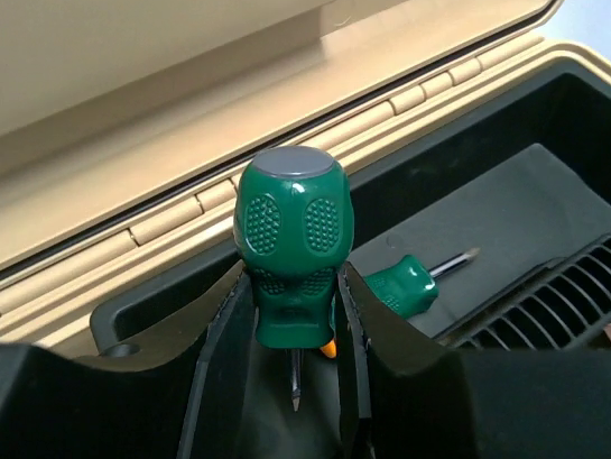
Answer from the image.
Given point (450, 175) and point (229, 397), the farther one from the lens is point (450, 175).
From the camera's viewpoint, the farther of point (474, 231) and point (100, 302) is point (474, 231).
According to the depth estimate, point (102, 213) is 0.181 metres from the camera.
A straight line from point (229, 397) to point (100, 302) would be 0.121 metres long.
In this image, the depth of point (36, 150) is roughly 0.171 metres.
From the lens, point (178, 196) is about 0.193 metres away.
